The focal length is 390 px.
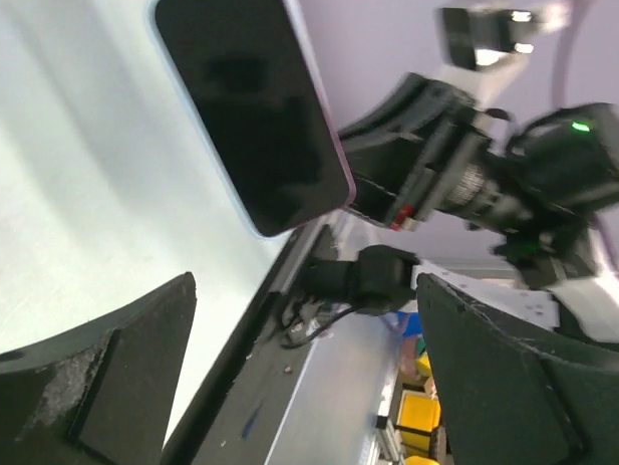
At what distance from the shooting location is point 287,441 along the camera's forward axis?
1.688ft

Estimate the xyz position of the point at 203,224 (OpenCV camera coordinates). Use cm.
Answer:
(-10.6, -0.8, 38.8)

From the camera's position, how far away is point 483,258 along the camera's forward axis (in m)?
0.849

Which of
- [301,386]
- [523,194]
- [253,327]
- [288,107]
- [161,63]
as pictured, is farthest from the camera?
[301,386]

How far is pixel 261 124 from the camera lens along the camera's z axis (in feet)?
0.730

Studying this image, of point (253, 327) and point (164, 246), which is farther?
point (253, 327)

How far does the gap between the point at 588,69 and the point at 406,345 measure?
2.465 ft

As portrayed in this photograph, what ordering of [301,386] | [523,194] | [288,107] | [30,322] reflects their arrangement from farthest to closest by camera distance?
1. [301,386]
2. [523,194]
3. [30,322]
4. [288,107]

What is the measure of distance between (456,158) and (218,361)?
0.992 ft

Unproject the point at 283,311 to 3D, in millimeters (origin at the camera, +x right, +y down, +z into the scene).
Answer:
(-34, 101, 501)

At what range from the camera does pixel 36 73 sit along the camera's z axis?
0.814 feet

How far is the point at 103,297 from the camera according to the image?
0.287 metres

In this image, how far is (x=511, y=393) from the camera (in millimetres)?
78

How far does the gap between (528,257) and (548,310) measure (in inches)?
6.83

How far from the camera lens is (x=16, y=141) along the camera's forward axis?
0.775 feet

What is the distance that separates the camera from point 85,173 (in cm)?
27.6

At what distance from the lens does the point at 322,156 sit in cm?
23.3

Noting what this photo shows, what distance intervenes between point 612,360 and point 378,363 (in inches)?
34.76

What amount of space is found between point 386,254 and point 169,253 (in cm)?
27.4

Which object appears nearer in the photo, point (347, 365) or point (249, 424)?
point (249, 424)

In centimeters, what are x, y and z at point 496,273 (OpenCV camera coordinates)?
(40.2, 8.8, 83.6)

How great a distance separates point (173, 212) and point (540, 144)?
29.9 cm

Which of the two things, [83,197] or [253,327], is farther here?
[253,327]
